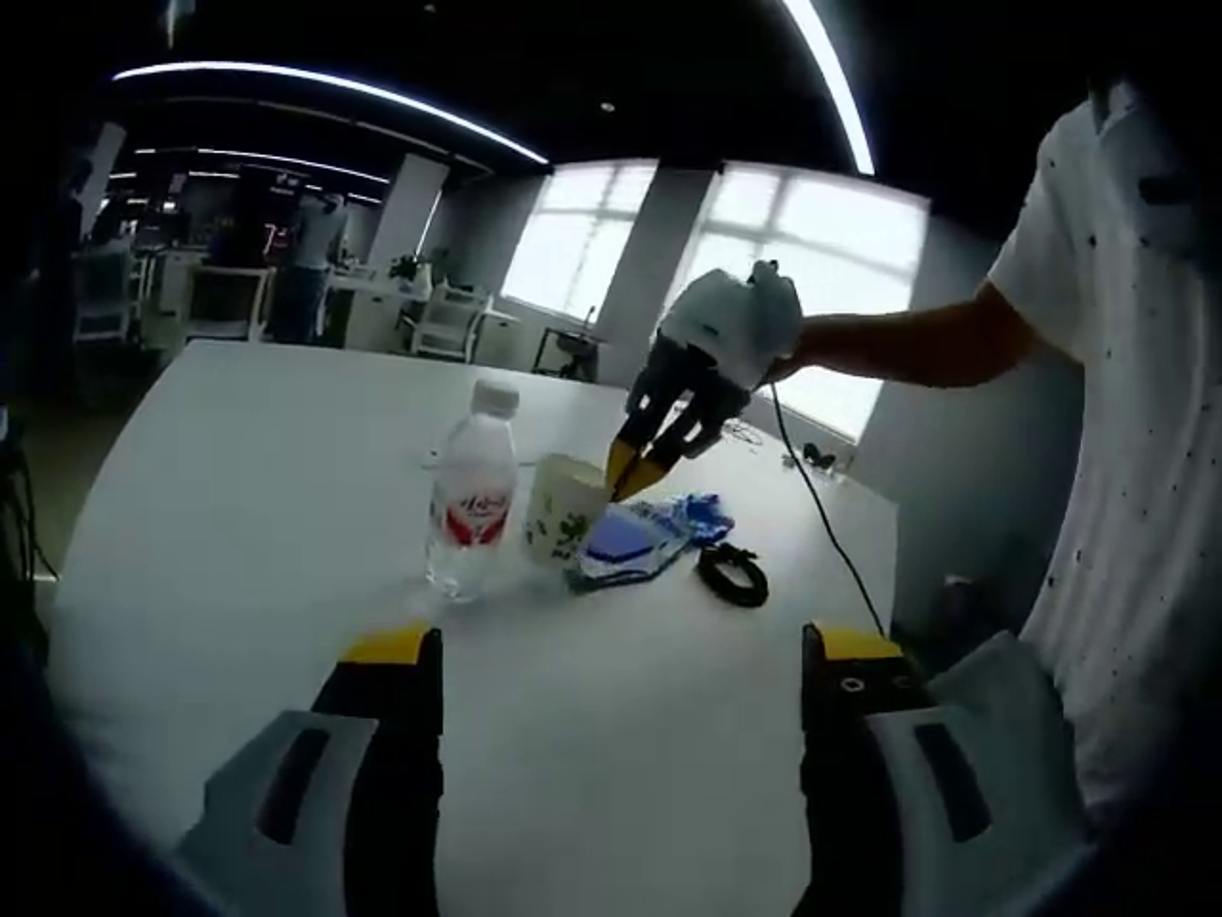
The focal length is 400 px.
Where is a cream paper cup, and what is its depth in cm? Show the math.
Location: (564, 509)
Opposite edges: (527, 505), (596, 519)
Size in the image = sqrt((596 - 527)^2 + (519 - 505)^2) = 70 px
Physical size ≈ 5.6 cm
Depth = focal length * physical size / size in the image = 400 * 5.6 / 70 = 32.0 cm
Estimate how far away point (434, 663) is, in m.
0.085
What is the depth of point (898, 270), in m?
1.923
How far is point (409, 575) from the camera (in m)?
0.292
